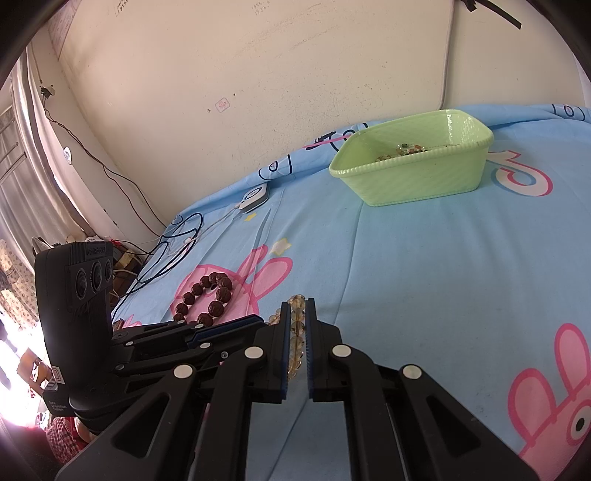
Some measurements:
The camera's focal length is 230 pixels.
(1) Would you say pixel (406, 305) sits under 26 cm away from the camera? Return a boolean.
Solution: true
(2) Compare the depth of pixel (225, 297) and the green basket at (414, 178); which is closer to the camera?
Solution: the green basket at (414, 178)
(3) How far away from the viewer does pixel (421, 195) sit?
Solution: approx. 19.2 cm
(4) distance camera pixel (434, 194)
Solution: approx. 18.5 cm
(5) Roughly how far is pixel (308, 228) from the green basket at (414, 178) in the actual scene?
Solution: approx. 13.1 cm
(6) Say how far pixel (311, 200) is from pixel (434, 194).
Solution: approx. 17.1 cm
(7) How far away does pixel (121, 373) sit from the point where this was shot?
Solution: approx. 8.5 cm
